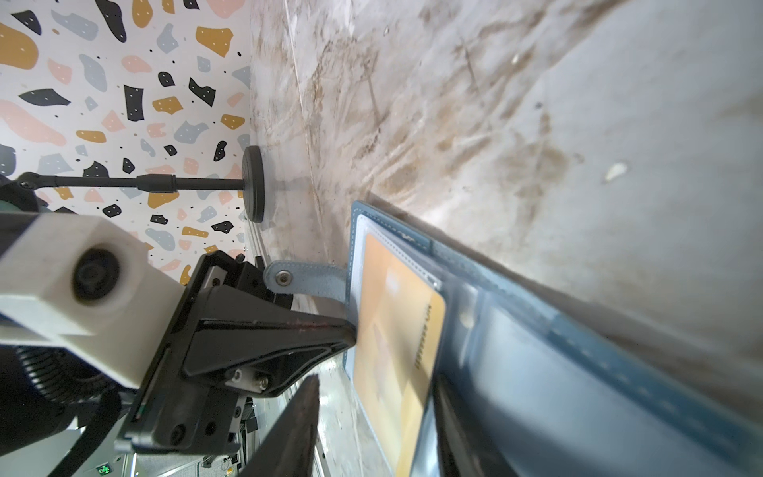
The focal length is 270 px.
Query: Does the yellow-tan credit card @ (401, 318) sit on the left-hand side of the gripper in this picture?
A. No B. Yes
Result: A. No
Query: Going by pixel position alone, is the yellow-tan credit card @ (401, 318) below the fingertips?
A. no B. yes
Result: A. no
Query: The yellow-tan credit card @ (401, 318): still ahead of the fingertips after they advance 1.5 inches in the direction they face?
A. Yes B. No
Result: B. No
